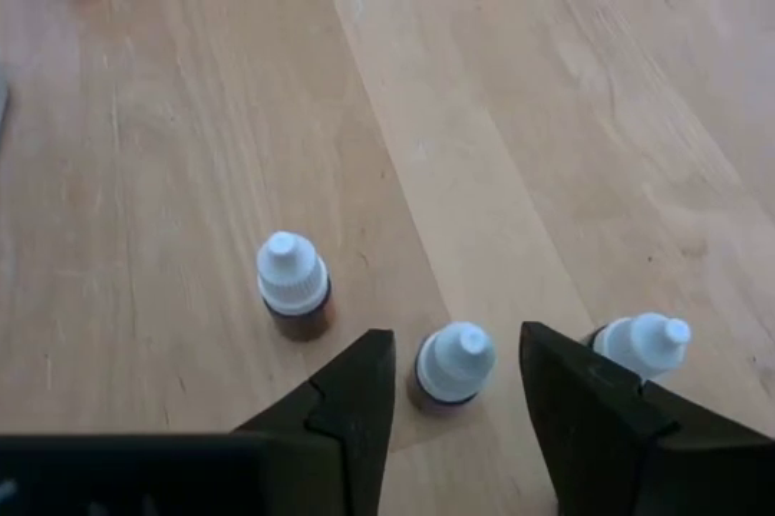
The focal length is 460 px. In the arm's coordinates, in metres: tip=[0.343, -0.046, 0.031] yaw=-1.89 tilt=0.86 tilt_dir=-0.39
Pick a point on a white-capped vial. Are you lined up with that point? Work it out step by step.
White-capped vial: at (455, 360)
Where the gripper would land, going straight down: (458, 341)
Offset right in the image ≈ -0.001 m
Offset up in the image ≈ -0.006 m
Image right, in the arm's axes = (cos(yaw), sin(yaw)) = (cos(-1.89), sin(-1.89)) = (-0.314, -0.949)
Image up, in the arm's axes = (-sin(yaw), cos(yaw)) = (0.949, -0.314)
Move = offset right × image right + offset up × image up = -0.001 × (-0.314, -0.949) + (-0.006) × (0.949, -0.314) = (-0.005, 0.003) m
New position = tip + move = (0.343, -0.046) + (-0.005, 0.003) = (0.338, -0.043) m
Length of the move = √((-0.005)² + 0.003²) = 0.006 m
Lined up (within 0.02 m)? 0.006 < 0.02, so yes
